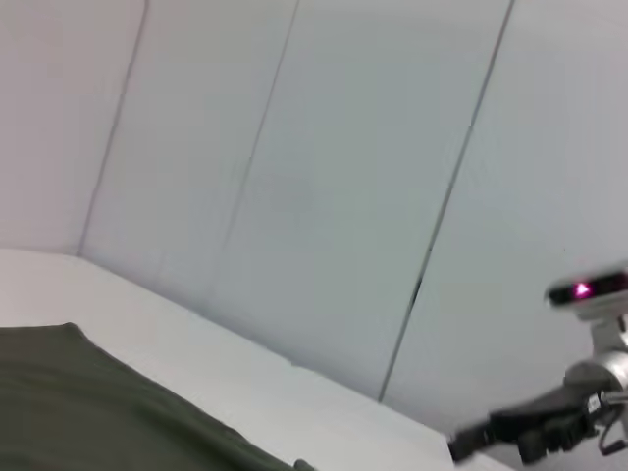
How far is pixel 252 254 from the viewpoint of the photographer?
1028 mm

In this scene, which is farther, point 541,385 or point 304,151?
point 304,151

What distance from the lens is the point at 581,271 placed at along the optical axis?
80.0 cm

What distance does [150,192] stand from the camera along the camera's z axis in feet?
3.743

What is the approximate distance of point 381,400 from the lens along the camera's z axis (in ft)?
2.956

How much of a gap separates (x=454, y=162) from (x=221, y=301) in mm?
460

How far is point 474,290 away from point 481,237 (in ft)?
0.251

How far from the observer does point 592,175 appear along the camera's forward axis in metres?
0.805

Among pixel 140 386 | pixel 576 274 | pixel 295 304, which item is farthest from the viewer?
pixel 295 304

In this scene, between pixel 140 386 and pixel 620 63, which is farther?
pixel 620 63

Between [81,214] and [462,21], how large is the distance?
0.788 metres

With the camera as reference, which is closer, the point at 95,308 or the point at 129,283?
the point at 95,308

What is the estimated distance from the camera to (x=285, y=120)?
1023 millimetres

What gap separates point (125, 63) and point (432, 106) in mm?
618

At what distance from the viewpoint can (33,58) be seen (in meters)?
1.034

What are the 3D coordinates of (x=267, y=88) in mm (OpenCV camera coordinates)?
(-70, -262, 1045)

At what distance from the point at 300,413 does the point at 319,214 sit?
1.149ft

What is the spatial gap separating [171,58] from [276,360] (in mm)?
611

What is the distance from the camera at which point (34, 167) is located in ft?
3.582

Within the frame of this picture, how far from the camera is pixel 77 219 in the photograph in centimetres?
118.6

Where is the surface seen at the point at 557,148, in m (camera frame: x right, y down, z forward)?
(0.342, -0.124, 0.826)

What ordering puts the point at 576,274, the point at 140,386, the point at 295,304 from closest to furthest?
1. the point at 140,386
2. the point at 576,274
3. the point at 295,304

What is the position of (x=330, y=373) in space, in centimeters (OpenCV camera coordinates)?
(3.6, 21.2, 94.4)
